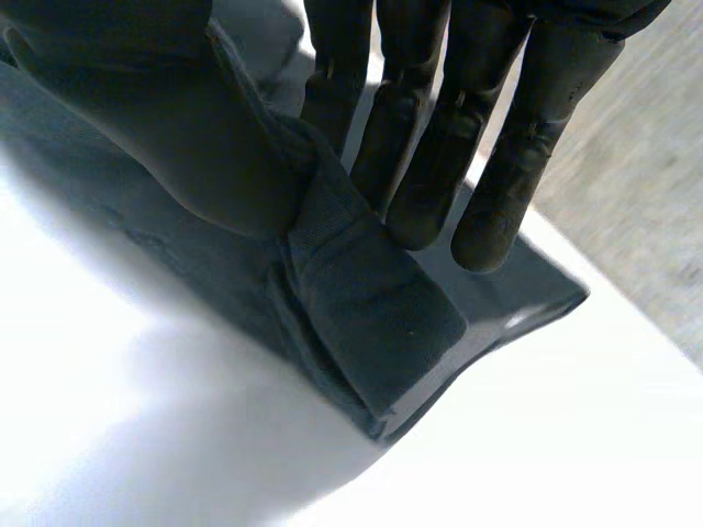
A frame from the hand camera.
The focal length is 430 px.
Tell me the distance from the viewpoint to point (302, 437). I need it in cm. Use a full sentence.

In camera coordinates, point (302, 437) has a depth of 16.8 centimeters.

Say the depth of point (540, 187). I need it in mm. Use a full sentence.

The z-distance from the camera to point (540, 187) is 619 millimeters.

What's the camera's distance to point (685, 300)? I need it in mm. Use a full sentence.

Seen from the camera, point (685, 300) lies at a depth of 514 millimeters.

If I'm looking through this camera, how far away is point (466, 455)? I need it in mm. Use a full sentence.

Relative to the camera, point (466, 455) sits at a depth of 208 millimeters.

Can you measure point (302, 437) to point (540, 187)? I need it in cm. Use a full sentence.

As the crow flies, point (302, 437) to point (540, 187) is 56.7 centimeters.

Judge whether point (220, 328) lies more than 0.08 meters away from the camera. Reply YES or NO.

YES.

